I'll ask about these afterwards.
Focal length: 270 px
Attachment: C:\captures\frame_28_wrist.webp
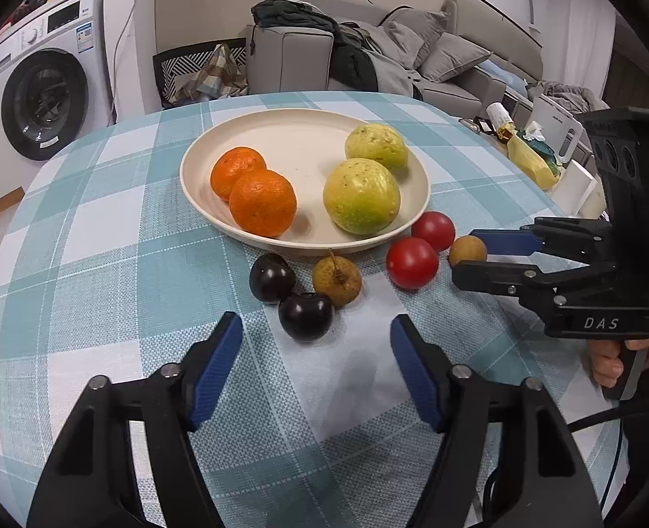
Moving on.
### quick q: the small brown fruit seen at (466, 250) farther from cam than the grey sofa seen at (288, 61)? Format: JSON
{"answer": false}

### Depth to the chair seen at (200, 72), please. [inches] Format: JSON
{"answer_in": 51.6}

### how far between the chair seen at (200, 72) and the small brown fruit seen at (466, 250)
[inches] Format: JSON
{"answer_in": 75.5}

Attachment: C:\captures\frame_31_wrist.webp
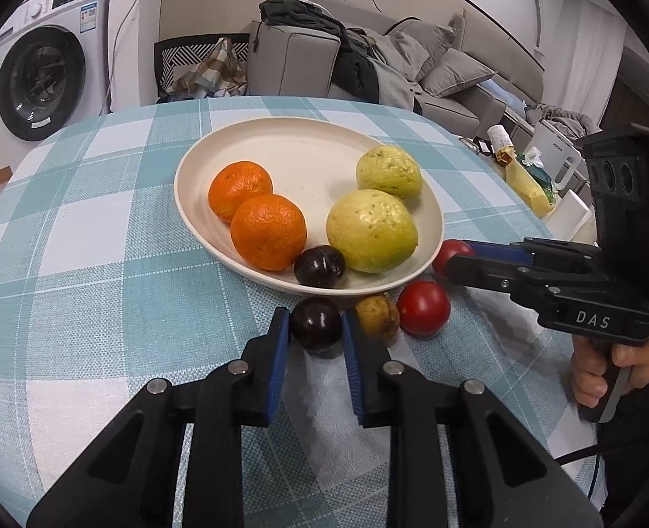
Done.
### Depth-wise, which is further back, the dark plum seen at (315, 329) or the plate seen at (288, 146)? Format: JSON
{"answer": "plate"}

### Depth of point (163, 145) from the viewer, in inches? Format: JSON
{"answer_in": 10.3}

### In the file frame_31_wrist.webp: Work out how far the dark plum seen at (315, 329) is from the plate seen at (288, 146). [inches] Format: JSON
{"answer_in": 9.3}

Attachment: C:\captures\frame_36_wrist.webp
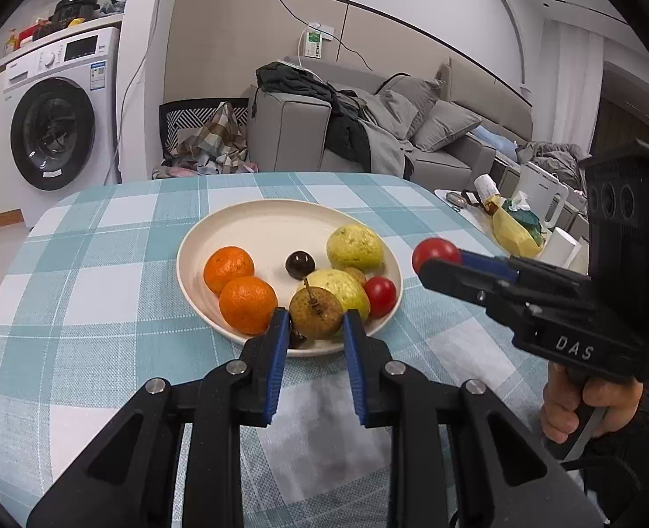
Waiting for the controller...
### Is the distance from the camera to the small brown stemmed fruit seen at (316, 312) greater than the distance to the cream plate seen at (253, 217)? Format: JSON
{"answer": false}

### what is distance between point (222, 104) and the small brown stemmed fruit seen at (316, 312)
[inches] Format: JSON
{"answer_in": 76.2}

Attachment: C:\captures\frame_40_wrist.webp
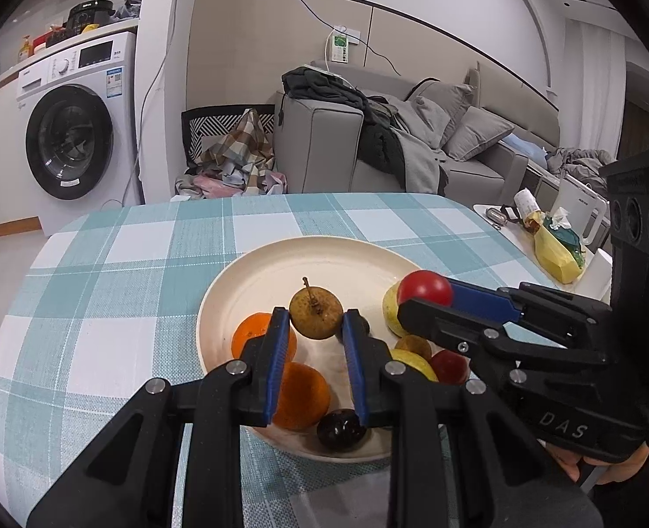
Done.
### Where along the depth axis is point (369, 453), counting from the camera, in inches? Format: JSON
{"answer_in": 5.8}

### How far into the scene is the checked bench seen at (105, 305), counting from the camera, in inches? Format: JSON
{"answer_in": 8.6}

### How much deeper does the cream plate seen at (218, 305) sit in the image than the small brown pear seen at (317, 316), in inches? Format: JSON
{"answer_in": 3.6}

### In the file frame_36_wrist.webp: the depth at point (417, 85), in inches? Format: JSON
{"answer_in": 55.3}

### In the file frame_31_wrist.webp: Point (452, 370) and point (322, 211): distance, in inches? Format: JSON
{"answer_in": 6.8}

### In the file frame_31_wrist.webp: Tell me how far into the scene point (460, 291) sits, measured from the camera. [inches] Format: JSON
{"answer_in": 8.8}

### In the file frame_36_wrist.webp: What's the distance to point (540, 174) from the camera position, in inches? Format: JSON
{"answer_in": 29.7}

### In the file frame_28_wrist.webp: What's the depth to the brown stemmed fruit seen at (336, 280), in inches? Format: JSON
{"answer_in": 6.6}

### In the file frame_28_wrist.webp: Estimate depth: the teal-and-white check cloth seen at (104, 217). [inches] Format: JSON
{"answer_in": 8.0}

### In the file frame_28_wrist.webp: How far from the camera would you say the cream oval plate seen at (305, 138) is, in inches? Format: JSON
{"answer_in": 12.1}

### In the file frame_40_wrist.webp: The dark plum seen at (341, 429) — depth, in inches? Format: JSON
{"answer_in": 5.9}

